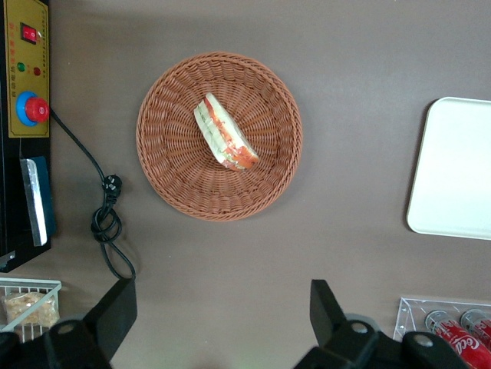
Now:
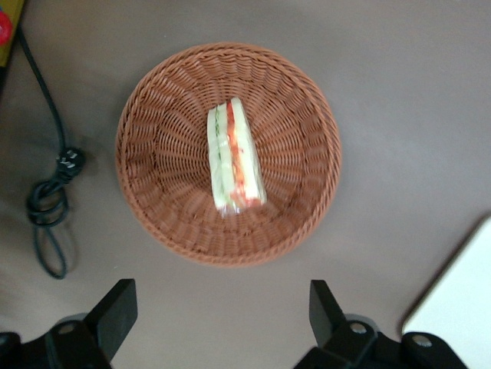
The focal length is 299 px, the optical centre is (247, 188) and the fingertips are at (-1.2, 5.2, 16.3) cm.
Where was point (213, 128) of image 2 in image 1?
[200, 118]
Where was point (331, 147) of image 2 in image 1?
[286, 99]
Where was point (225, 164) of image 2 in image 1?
[215, 133]
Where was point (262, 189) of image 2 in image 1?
[251, 148]
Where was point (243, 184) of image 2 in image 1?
[231, 140]
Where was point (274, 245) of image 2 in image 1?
[275, 186]
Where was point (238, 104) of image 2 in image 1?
[211, 96]
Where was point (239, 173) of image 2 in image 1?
[227, 135]
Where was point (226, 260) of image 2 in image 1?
[246, 211]
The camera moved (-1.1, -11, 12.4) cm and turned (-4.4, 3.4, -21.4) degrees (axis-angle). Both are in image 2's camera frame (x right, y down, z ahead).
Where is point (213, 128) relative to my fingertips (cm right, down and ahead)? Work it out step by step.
Same point in image 1: (200, 118)
Lens distortion: small
Corrected for the turn = (200, 118) rotated by (4.4, -3.4, 21.4) degrees = (215, 77)
Disparity in y = 77 - 128 = -51 px
Pixels from centre = 77 - 188 = -111 px
Depth = (focal length × move down - pixels from centre × move ahead) / disparity = (299 × (-11) - (-111) × 12.4) / (-51) = (-3289 - (-1376.4)) / (-51) = -1912.6 / (-51) = 37.5 cm
Right of the camera = (x - centre x) × depth / focal length = (213 - 247) × 37.5 / 299 = -4.3 cm
Down from the camera = (y - centre y) × depth / focal length = (128 - 188) × 37.5 / 299 = -7.5 cm
From the fingertips = (right, down, depth) - fingertips = (-4.3, -7.5, 37.5) - (-1.2, 5.2, 16.3) = (-3.1, -12.7, 21.2) cm
If I closed now, would that point be between the fingertips? no
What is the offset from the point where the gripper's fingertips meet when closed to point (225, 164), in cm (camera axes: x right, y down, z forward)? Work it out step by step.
Same point in image 1: (215, 133)
Lens distortion: small
Corrected for the turn = (215, 133) rotated by (4.4, -3.4, 21.4) degrees = (224, 98)
Disparity in y = 98 - 164 = -66 px
Pixels from centre = 98 - 188 = -90 px
Depth = (focal length × move down - pixels from centre × move ahead) / disparity = (299 × (-11) - (-90) × 12.4) / (-66) = (-3289 - (-1116)) / (-66) = -2173 / (-66) = 32.9 cm
Right of the camera = (x - centre x) × depth / focal length = (225 - 247) × 32.9 / 299 = -2.4 cm
Down from the camera = (y - centre y) × depth / focal length = (164 - 188) × 32.9 / 299 = -2.6 cm
From the fingertips = (right, down, depth) - fingertips = (-2.4, -2.6, 32.9) - (-1.2, 5.2, 16.3) = (-1.2, -7.8, 16.6) cm
If I closed now, would that point be between the fingertips? no
